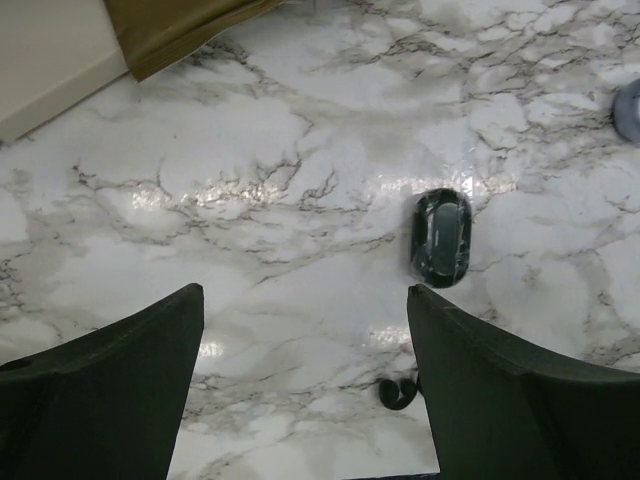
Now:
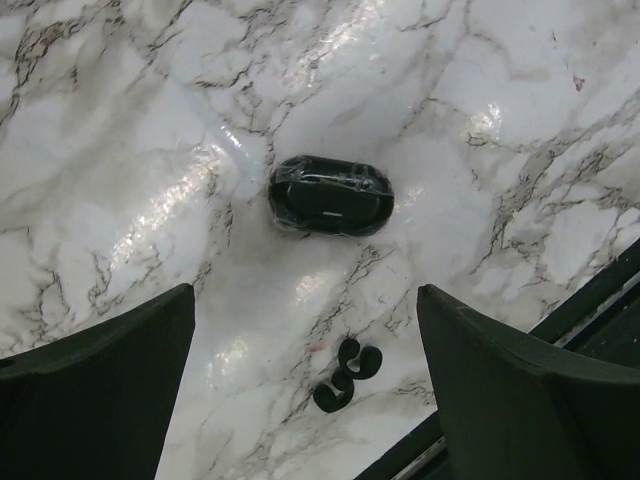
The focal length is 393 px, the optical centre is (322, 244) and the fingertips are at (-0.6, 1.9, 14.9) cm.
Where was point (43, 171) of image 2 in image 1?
[353, 103]
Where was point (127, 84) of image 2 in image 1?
[440, 101]
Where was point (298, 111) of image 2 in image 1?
[518, 194]
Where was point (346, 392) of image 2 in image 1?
[406, 399]
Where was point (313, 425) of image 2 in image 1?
[357, 408]
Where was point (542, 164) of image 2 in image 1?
out of view
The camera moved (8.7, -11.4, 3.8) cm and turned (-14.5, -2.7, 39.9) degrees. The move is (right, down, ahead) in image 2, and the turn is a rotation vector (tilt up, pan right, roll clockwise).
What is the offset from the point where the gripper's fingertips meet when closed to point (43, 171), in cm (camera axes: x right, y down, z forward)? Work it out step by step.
In image 1: (353, 103)
Lens distortion: small
Without the rotation = (353, 103) rotated by (14.5, 2.7, -39.9) degrees = (228, -6)
Parallax in x = 228 − 43 = 185 px
Pixels from centre = 228 − 322 = -94 px
Depth = (focal length × move right − pixels from centre × move ahead) ÷ parallax = (393 × 8.7 − (-94) × 3.8) ÷ 185 = (3419.1 − (-357.2)) ÷ 185 = 3776.3 ÷ 185 = 20.4 cm
Right of the camera ≈ -14.7 cm
Down from the camera ≈ -3.9 cm
Offset = (right, down, depth) − fingertips = (-14.7, -3.9, 20.4) − (-0.6, 1.9, 14.9) = (-14.1, -5.8, 5.5) cm
Would closing now pinch that exact spot? no
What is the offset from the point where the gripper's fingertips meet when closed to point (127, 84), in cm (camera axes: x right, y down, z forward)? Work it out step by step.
In image 1: (440, 101)
Lens distortion: small
Without the rotation = (440, 101) rotated by (14.5, 2.7, -39.9) degrees = (302, -80)
Parallax in x = 302 − 127 = 175 px
Pixels from centre = 302 − 322 = -20 px
Depth = (focal length × move right − pixels from centre × move ahead) ÷ parallax = (393 × 8.7 − (-20) × 3.8) ÷ 175 = (3419.1 − (-76)) ÷ 175 = 3495.1 ÷ 175 = 20.0 cm
Right of the camera ≈ -10.1 cm
Down from the camera ≈ -8.3 cm
Offset = (right, down, depth) − fingertips = (-10.1, -8.3, 20.0) − (-0.6, 1.9, 14.9) = (-9.5, -10.2, 5.1) cm
Would closing now pinch that exact spot? no
